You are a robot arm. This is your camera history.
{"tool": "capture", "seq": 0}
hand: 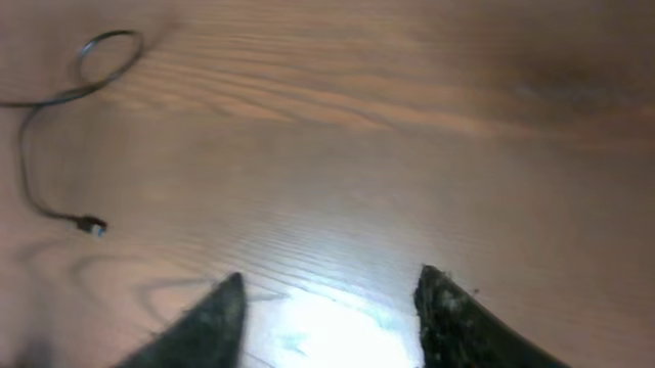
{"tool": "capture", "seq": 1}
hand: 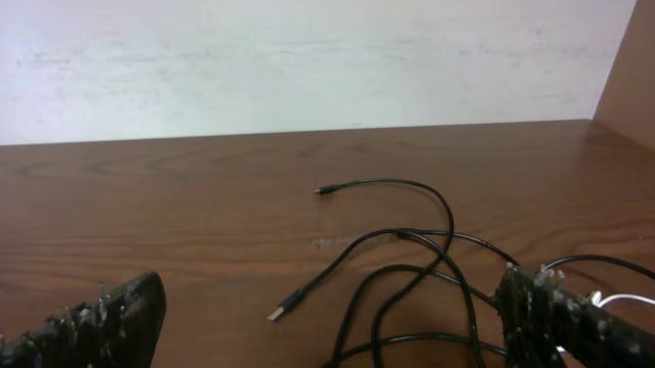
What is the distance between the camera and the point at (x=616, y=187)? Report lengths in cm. Approx. 43.3 cm
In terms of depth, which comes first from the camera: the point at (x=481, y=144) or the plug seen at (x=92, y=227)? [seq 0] The point at (x=481, y=144)
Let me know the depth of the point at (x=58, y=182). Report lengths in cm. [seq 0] Approx. 43.4 cm
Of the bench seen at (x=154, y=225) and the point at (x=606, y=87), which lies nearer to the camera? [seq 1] The bench seen at (x=154, y=225)
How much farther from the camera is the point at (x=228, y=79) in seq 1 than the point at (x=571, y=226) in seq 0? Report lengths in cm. 28.6 cm
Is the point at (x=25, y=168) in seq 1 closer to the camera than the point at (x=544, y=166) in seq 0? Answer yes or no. No
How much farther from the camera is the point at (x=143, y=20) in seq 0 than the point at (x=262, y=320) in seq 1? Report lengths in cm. 12.8 cm
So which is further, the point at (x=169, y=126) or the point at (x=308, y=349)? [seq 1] The point at (x=169, y=126)
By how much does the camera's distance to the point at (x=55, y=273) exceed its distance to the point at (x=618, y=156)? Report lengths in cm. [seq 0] Approx. 16.3 cm
